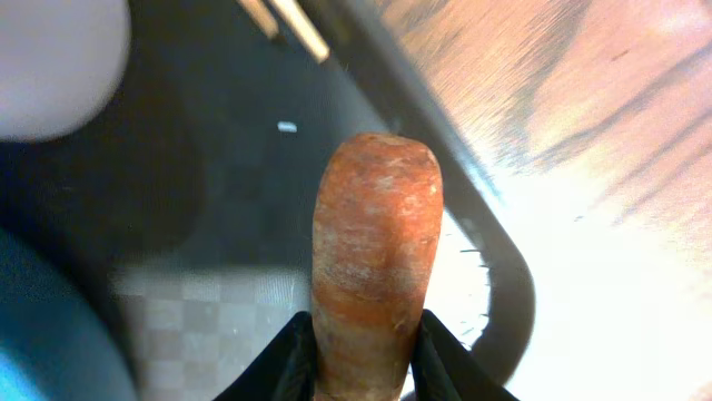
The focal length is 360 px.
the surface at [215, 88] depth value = 10.9 cm.
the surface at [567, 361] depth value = 14.7 cm.
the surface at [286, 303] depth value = 12.9 cm.
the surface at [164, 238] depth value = 11.9 cm.
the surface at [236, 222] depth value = 12.0 cm.
